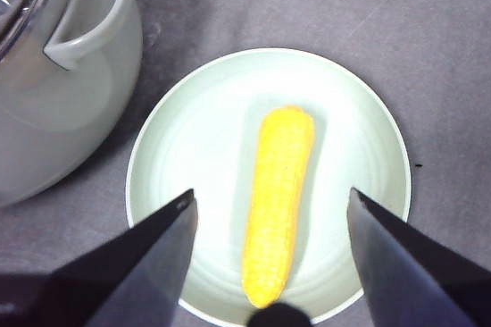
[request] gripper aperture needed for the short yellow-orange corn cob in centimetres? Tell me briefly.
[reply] Roughly 3.2 cm.
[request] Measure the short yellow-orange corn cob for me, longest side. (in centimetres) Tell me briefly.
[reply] It measures roughly 13.5 cm.
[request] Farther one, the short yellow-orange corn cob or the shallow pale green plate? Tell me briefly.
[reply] My answer is the shallow pale green plate.
